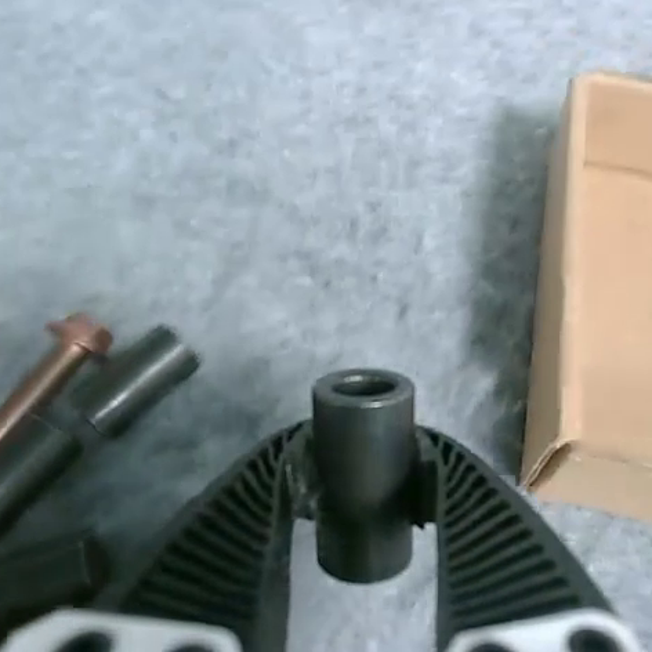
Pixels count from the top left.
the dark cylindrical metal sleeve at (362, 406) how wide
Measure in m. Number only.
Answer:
0.017
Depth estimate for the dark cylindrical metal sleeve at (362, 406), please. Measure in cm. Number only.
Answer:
10.8
